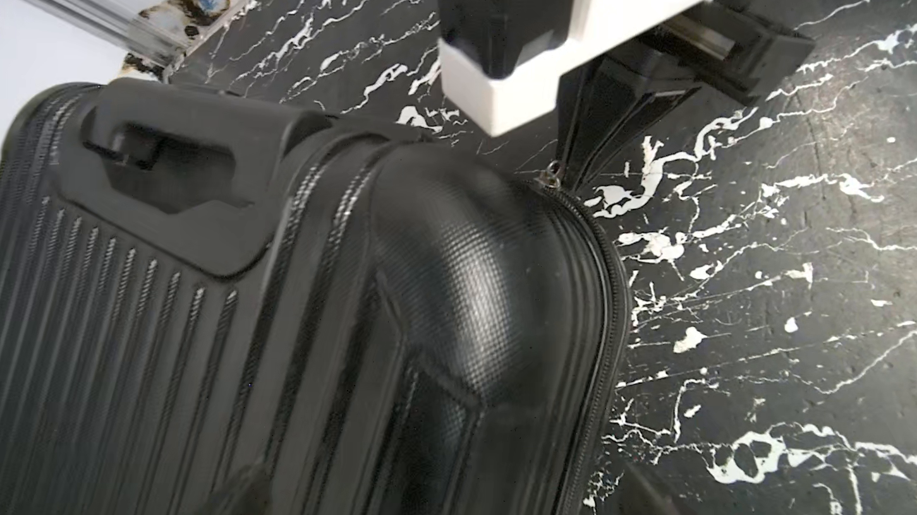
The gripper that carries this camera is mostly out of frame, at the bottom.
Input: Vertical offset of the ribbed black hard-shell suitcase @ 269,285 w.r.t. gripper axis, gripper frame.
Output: Up by 3 mm
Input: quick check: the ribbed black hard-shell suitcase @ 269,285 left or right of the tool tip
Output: Left
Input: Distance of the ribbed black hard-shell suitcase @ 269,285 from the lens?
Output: 161 mm
